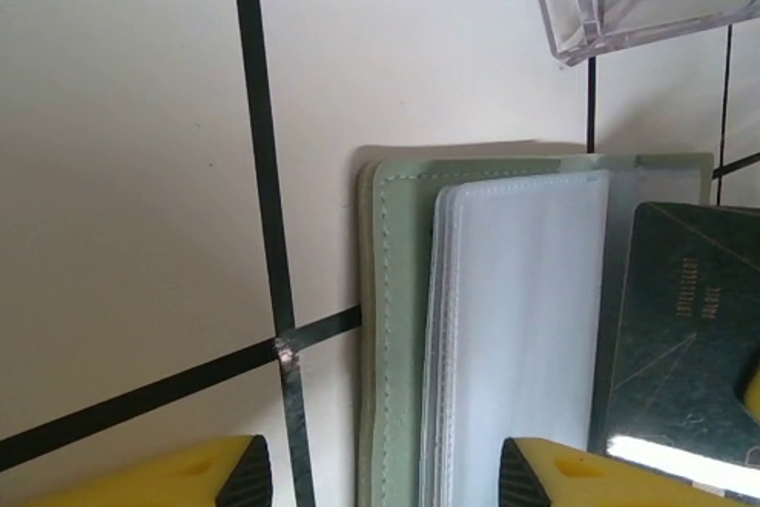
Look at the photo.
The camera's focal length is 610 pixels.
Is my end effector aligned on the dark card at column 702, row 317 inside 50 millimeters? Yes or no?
No.

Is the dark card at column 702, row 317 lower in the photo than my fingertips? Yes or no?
No.

